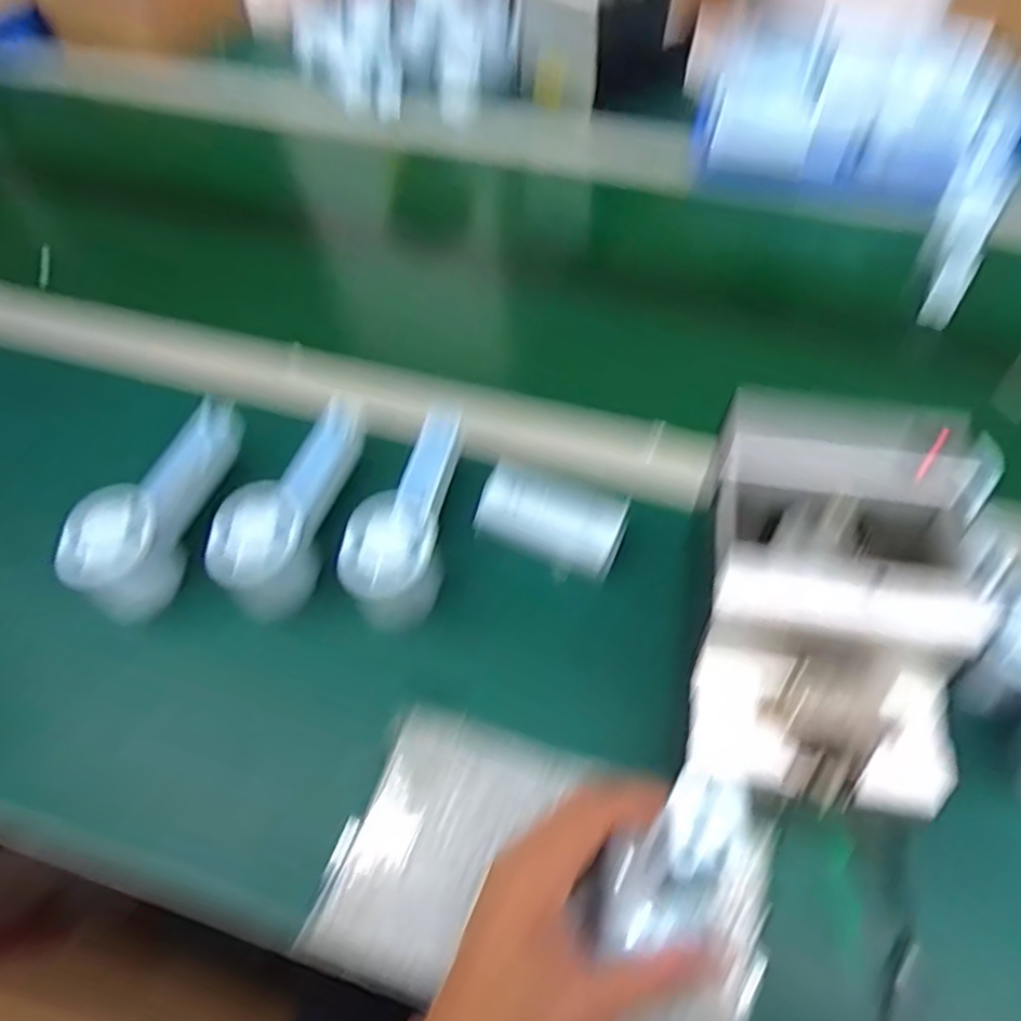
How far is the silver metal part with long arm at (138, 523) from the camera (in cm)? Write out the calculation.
Opposite edges: (210, 396), (113, 619)
True size ≈ 17.2 cm
Size in pixels = √((210 − 113)² + (619 − 396)²) = 243 px
Focal length ≈ 720 px
Distance from the camera = focal length × true size ÷ size in pixels = 720 × 17.2 ÷ 243 = 51.0 cm
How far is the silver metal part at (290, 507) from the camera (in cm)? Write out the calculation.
Opposite edges: (334, 400), (258, 620)
True size ≈ 16.3 cm
Size in pixels = √((334 − 258)² + (620 − 400)²) = 233 px
Distance from the camera = focal length × true size ÷ size in pixels = 720 × 16.3 ÷ 233 = 50.4 cm
